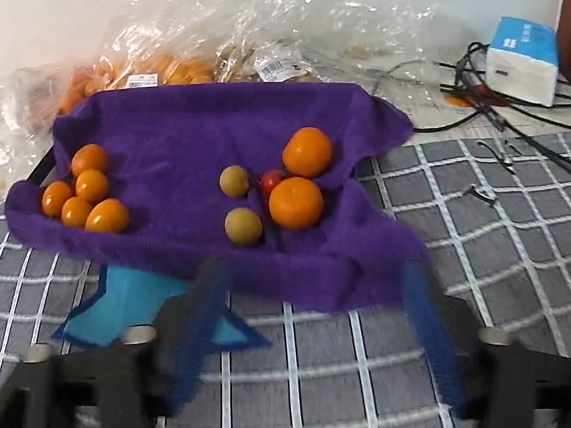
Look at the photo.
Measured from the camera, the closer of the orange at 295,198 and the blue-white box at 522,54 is the orange.
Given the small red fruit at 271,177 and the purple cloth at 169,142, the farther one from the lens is the purple cloth.
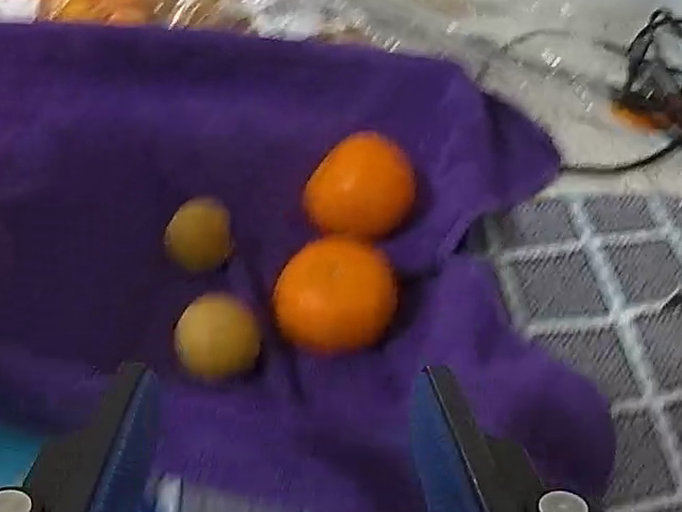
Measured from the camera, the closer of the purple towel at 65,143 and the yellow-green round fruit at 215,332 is the yellow-green round fruit.
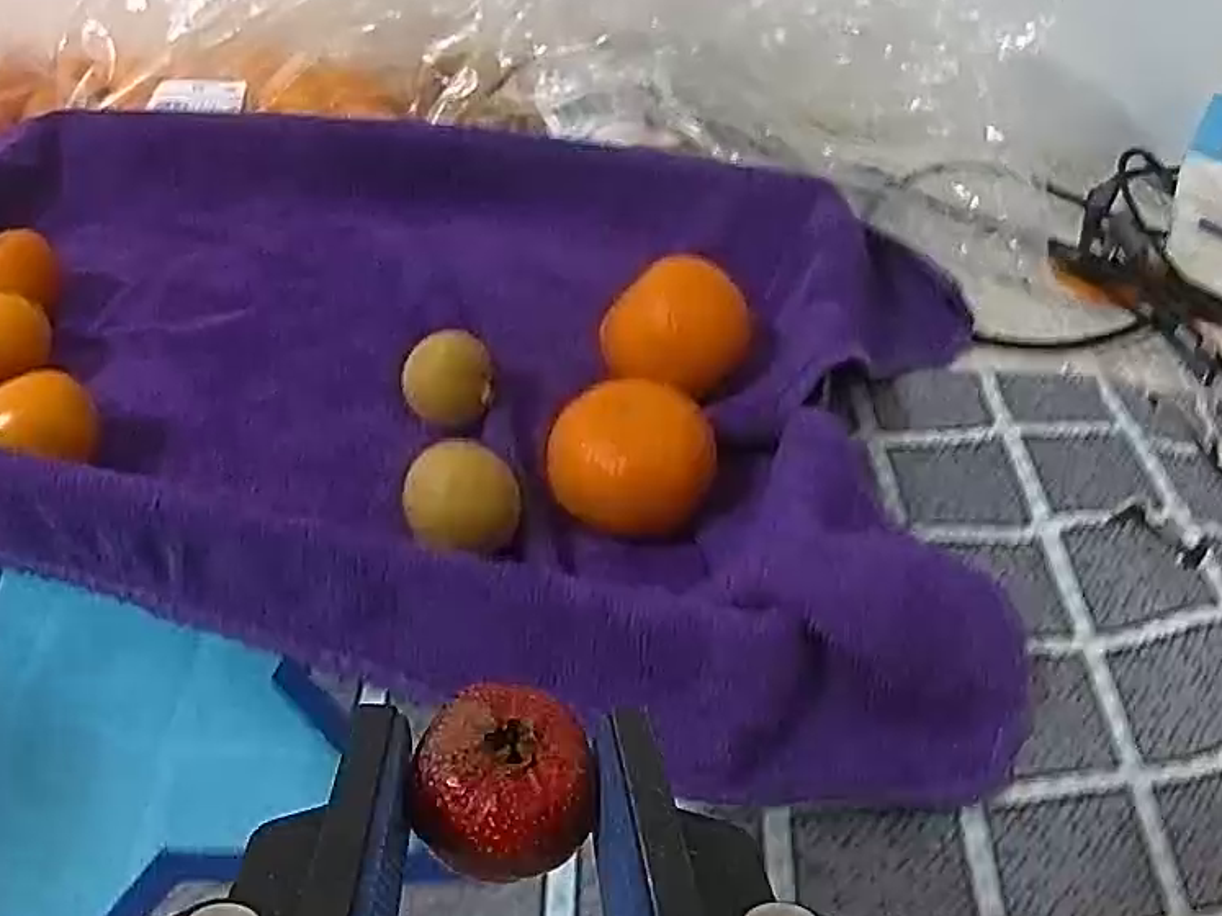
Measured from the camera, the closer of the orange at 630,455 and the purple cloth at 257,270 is the orange.
